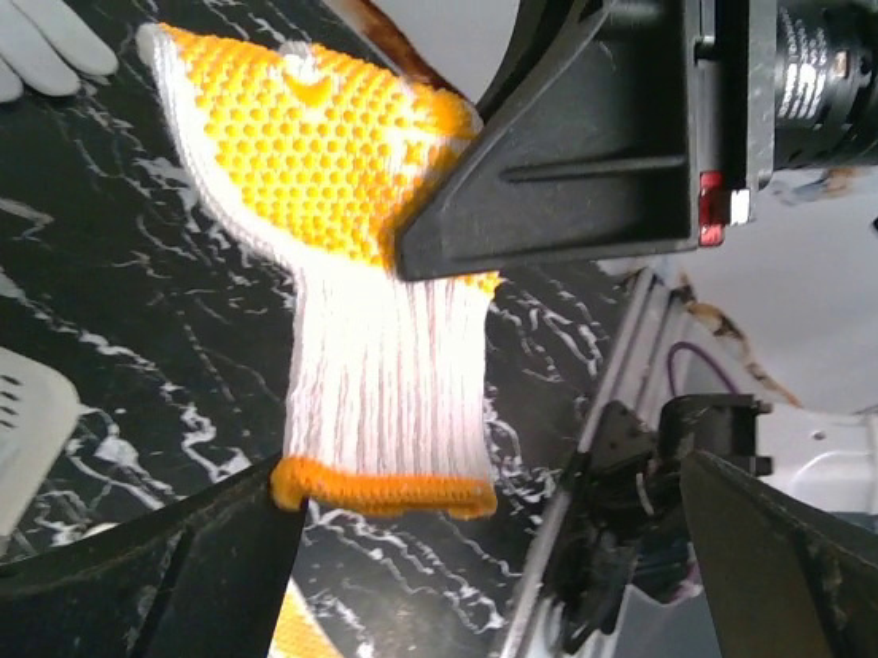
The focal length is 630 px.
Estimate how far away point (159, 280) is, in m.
0.37
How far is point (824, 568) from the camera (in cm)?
8.5
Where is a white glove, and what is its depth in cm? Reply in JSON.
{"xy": [43, 35], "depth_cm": 38.5}
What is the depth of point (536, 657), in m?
0.43
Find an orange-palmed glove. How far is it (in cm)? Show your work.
Position in the image: (312, 150)
Endpoints: (296, 43), (436, 509)
Apparent size = sqrt((436 - 296)**2 + (509 - 43)**2) = 487 px
Physical size ~ 11.2 cm
Distance from the camera = focal length * physical size / apparent size = 630 * 11.2 / 487 = 14.5 cm
